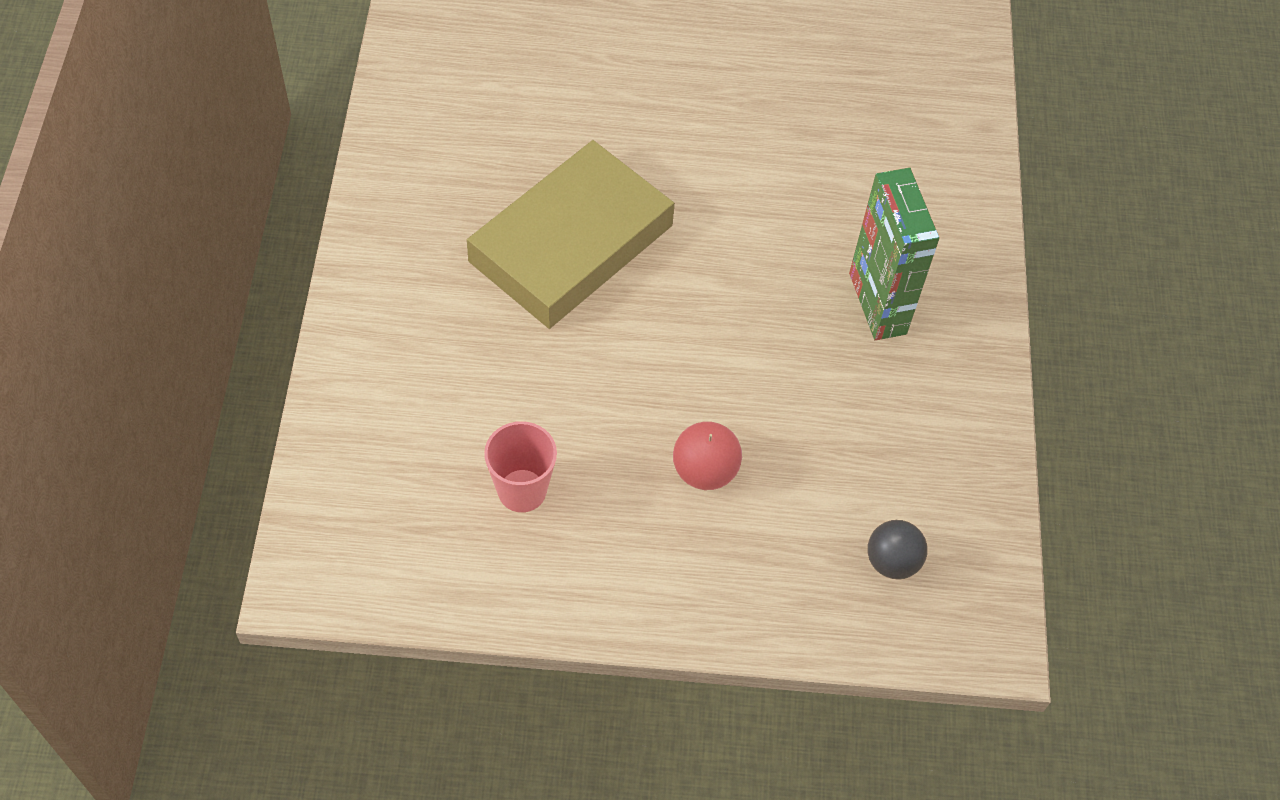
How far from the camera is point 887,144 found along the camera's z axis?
72.62 inches

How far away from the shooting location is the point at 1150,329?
250.9 cm

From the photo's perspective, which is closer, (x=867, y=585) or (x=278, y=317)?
(x=867, y=585)

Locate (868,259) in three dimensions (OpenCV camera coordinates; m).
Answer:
(0.234, -0.144, 1.677)

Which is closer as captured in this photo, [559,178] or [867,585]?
[867,585]

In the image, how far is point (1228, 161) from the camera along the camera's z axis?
2685 millimetres

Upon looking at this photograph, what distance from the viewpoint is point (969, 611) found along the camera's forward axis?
5.113 feet

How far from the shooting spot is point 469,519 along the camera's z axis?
158.5 cm

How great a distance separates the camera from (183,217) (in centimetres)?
209.6

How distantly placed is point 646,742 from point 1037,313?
3.008 ft

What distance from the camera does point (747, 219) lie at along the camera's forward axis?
1.783 m

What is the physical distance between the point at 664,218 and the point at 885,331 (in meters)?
0.264

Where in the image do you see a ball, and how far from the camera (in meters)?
(897, 549), 1.529 meters

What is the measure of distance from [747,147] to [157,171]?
71.6 cm

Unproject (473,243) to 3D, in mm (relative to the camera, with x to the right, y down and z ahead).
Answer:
(-173, -163, 1699)

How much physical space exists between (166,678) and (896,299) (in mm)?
1125

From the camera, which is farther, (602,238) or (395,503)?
(602,238)

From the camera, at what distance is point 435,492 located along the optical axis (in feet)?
5.244
